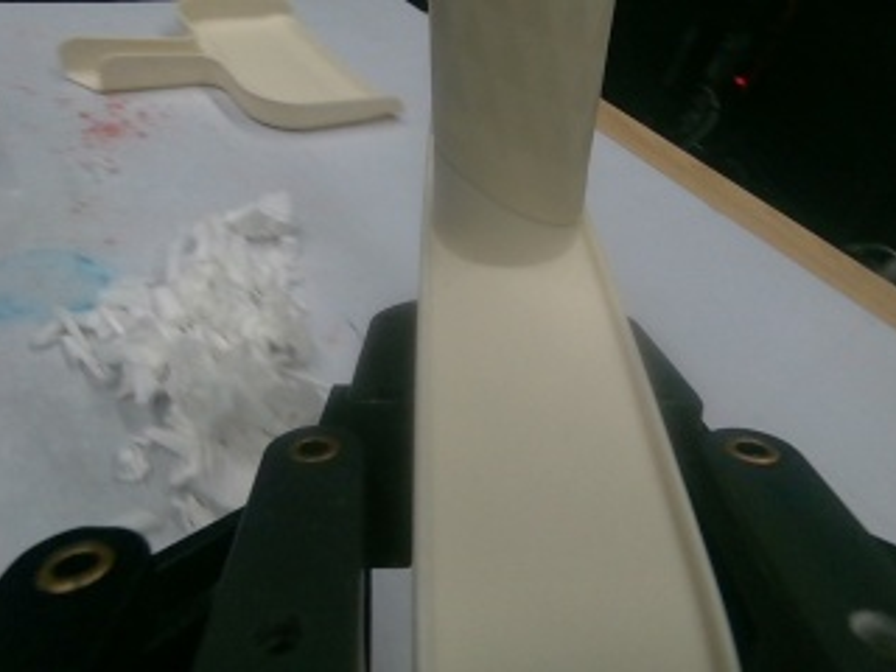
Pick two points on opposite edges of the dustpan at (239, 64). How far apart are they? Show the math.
True span ≈ 17.9 cm
Edges: (63, 64), (340, 64)
Span in the image = 340 − 63 = 277 px
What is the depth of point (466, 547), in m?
0.07
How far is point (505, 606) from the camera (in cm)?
6.1
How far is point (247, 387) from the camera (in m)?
0.23
